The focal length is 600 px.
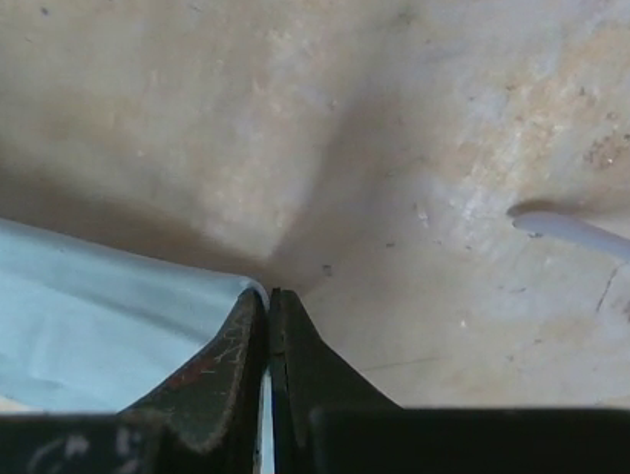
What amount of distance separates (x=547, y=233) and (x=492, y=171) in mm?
20

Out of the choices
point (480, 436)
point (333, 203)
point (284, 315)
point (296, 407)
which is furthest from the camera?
point (333, 203)

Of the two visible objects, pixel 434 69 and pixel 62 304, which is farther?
pixel 62 304

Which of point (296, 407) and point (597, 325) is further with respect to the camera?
point (597, 325)

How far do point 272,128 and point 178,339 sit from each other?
2.38 inches

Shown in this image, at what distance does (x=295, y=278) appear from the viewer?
0.152 m

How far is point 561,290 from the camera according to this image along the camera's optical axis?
0.476 feet

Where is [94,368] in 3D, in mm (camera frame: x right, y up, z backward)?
(-61, -36, -163)

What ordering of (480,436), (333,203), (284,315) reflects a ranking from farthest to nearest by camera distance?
(333,203), (284,315), (480,436)

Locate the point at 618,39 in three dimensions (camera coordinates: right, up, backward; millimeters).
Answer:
(62, 41, -124)

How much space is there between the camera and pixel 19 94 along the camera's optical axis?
0.466 ft

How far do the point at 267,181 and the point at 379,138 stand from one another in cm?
2.8

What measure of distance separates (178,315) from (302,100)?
0.206 ft

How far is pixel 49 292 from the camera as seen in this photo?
0.503ft

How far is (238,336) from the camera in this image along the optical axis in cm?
10.9

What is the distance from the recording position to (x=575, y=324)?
148 millimetres

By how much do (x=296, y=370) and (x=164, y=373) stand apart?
7.8cm

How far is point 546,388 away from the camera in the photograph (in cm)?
15.5

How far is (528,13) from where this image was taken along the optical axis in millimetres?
124

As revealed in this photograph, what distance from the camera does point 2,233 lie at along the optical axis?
0.148m

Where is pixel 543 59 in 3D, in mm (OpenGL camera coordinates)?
(48, 37, -127)

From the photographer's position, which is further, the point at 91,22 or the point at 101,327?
the point at 101,327

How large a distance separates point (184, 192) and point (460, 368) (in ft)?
0.271
